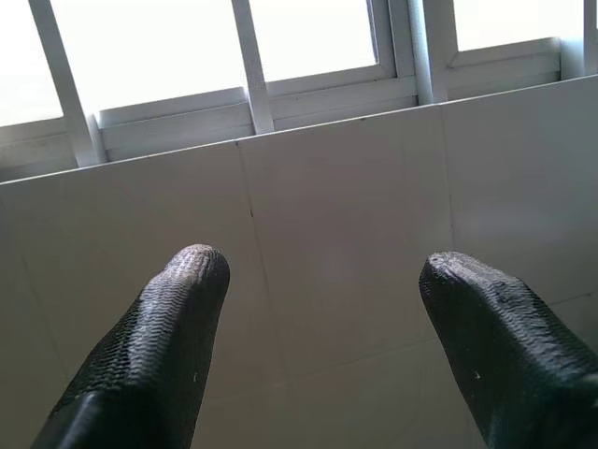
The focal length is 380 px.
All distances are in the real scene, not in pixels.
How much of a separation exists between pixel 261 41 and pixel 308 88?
72mm

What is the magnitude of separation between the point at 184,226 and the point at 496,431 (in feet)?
0.985

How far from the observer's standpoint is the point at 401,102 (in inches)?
17.25

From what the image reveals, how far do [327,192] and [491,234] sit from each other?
184 mm

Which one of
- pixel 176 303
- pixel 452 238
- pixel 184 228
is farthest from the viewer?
pixel 452 238

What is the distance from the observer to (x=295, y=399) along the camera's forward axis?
0.392 meters

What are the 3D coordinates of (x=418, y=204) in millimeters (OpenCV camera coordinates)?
(115, -18, 373)

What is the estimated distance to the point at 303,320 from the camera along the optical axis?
374 millimetres

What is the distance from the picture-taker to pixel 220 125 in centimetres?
40.7

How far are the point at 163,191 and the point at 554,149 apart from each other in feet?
1.276

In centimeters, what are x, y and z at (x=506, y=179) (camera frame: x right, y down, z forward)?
(21.1, -4.5, 38.7)

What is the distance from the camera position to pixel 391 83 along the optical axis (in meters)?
0.435

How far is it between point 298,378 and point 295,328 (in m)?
0.056

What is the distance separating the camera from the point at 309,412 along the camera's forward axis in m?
0.398

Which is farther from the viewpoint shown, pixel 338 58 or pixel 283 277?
pixel 338 58

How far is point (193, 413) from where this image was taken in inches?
2.98

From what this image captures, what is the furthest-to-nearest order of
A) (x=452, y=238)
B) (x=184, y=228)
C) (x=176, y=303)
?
(x=452, y=238), (x=184, y=228), (x=176, y=303)

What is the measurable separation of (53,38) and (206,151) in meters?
0.167

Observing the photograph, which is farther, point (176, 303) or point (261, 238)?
point (261, 238)

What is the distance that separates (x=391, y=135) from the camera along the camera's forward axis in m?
0.355

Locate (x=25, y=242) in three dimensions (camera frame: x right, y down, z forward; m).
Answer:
(-0.228, 0.016, 0.314)

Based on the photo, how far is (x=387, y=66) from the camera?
1.432 feet

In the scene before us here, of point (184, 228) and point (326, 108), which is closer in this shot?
point (184, 228)
